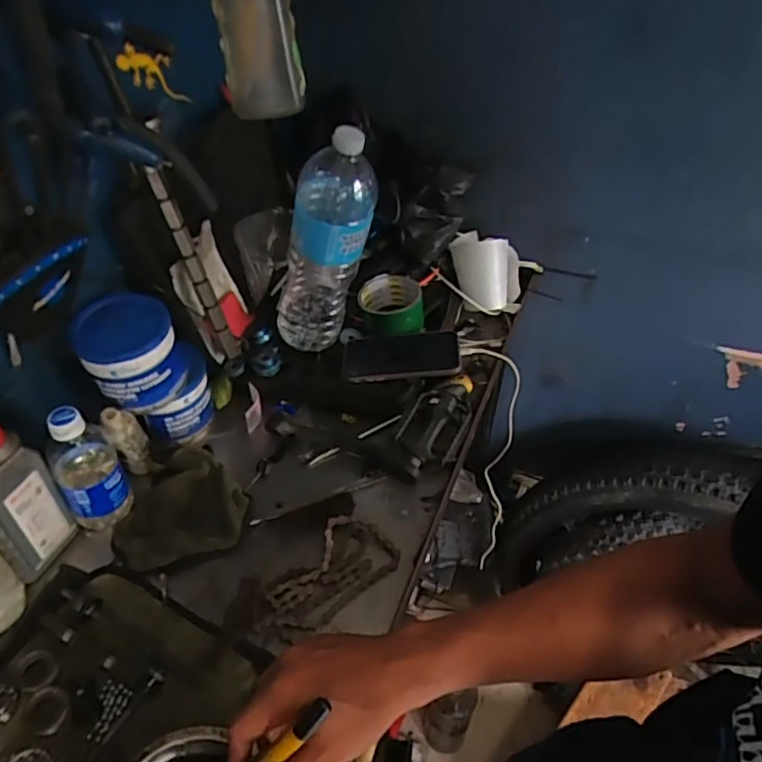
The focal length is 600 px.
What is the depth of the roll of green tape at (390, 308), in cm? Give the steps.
Edge pixels: (358, 304), (423, 304)
Physical span ≈ 9.0 cm
Apparent span = 423 - 358 = 65 px
Depth = focal length × physical span / apparent span = 600 × 9.0 / 65 = 83.1 cm
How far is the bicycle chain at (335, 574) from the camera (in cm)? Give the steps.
Edge pixels: (266, 633), (374, 525)
Physical span ≈ 16.0 cm
Apparent span = √((374 - 266)² + (633 - 525)²) = 153 px
Depth = focal length × physical span / apparent span = 600 × 16.0 / 153 = 62.7 cm
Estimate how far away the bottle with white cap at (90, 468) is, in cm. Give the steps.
Edge pixels: (56, 408), (114, 523)
Physical span ≈ 13.7 cm
Apparent span = √((114 - 56)² + (523 - 408)²) = 129 px
Depth = focal length × physical span / apparent span = 600 × 13.7 / 129 = 63.7 cm
